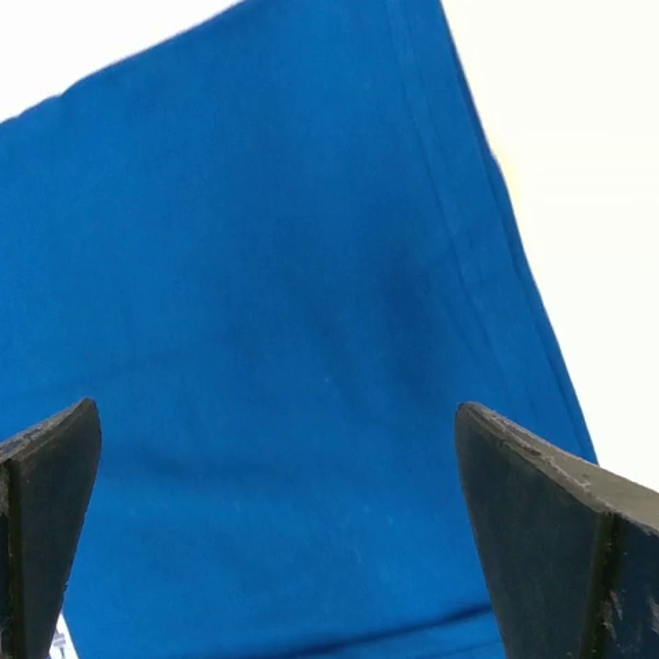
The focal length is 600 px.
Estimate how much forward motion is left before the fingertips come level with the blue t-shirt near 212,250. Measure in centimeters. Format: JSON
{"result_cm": 9.4}
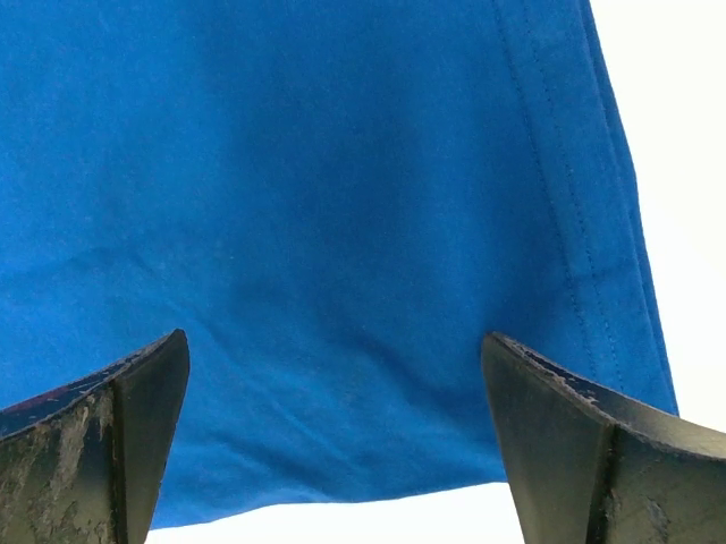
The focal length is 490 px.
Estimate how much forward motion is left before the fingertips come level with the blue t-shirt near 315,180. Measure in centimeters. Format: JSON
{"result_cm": 3.6}
